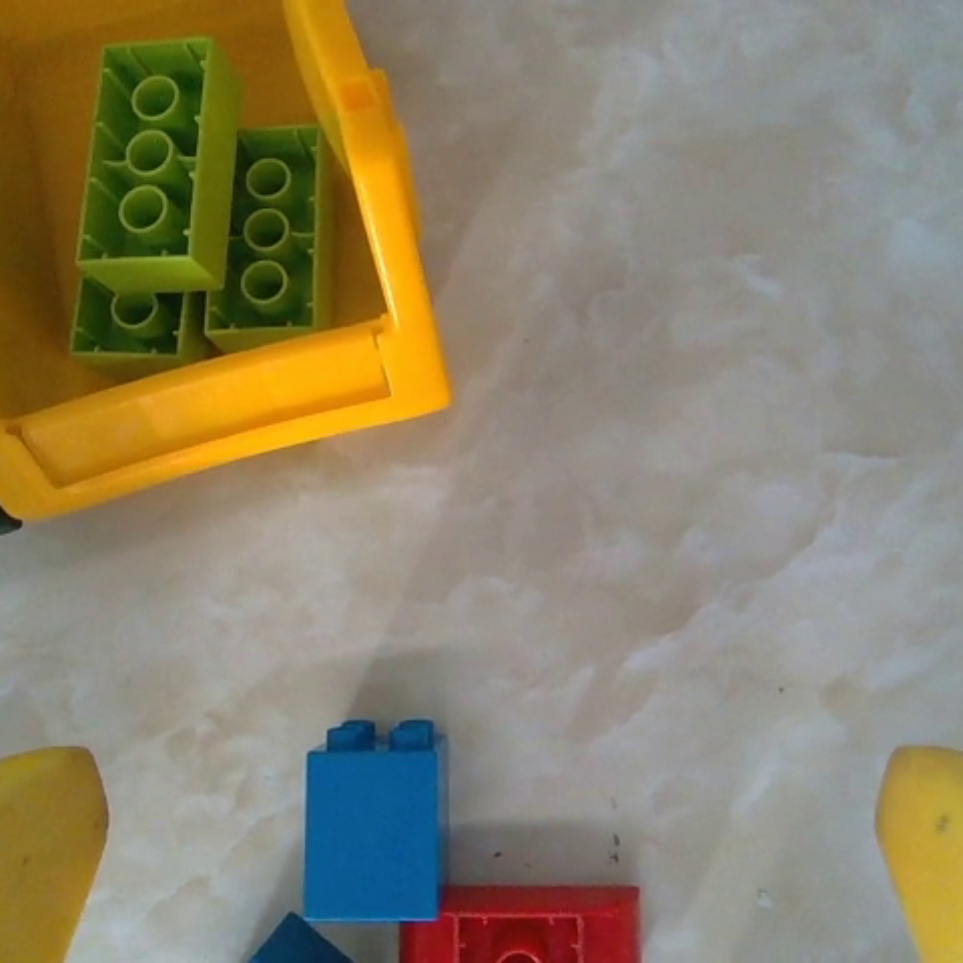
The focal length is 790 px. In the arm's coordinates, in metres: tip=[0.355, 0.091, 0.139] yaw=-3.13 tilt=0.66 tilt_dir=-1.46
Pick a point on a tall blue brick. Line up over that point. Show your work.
Tall blue brick: at (374, 791)
Spot straight below the gripper: (522, 710)
Offset right in the picture ≈ -0.035 m
Offset up in the picture ≈ -0.017 m
Picture right, in the arm's axes = (cos(yaw), sin(yaw)) = (cos(-3.13), sin(-3.13)) = (-1.000, -0.012)
Picture up, in the arm's axes = (-sin(yaw), cos(yaw)) = (0.012, -1.000)
Move = offset right * picture right + offset up * picture up = -0.035 * (-1.000, -0.012) + (-0.017) * (0.012, -1.000) = (0.035, 0.017) m
Goal = tip + move = (0.355, 0.091) + (0.035, 0.017) = (0.390, 0.108) m
Distance to move = sqrt(0.035^2 + 0.017^2) = 0.039 m
Lined up to begin with (within 0.02 m)? 0.039 >= 0.02, so no
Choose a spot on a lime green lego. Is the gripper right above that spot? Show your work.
Lime green lego: at (159, 171)
Spot straight below the gripper: (522, 710)
Offset right in the picture ≈ -0.090 m
Offset up in the picture ≈ 0.137 m
Picture right, in the arm's axes = (cos(yaw), sin(yaw)) = (cos(-3.13), sin(-3.13)) = (-1.000, -0.012)
Picture up, in the arm's axes = (-sin(yaw), cos(yaw)) = (0.012, -1.000)
Move = offset right * picture right + offset up * picture up = -0.090 * (-1.000, -0.012) + 0.137 * (0.012, -1.000) = (0.092, -0.136) m
Goal = tip + move = (0.355, 0.091) + (0.092, -0.136) = (0.447, -0.045) m
Distance to move = sqrt(0.092^2 + (-0.136)^2) = 0.164 m
Lined up (within 0.02 m)? 0.164 >= 0.02, so no
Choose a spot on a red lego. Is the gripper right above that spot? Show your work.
Red lego: at (490, 923)
Spot straight below the gripper: (522, 710)
Offset right in the picture ≈ -0.008 m
Offset up in the picture ≈ -0.050 m
Picture right, in the arm's axes = (cos(yaw), sin(yaw)) = (cos(-3.13), sin(-3.13)) = (-1.000, -0.012)
Picture up, in the arm's axes = (-sin(yaw), cos(yaw)) = (0.012, -1.000)
Move = offset right * picture right + offset up * picture up = -0.008 * (-1.000, -0.012) + (-0.050) * (0.012, -1.000) = (0.007, 0.050) m
Goal = tip + move = (0.355, 0.091) + (0.007, 0.050) = (0.362, 0.141) m
Distance to move = sqrt(0.007^2 + 0.050^2) = 0.050 m
Lined up (within 0.02 m)? 0.050 >= 0.02, so no
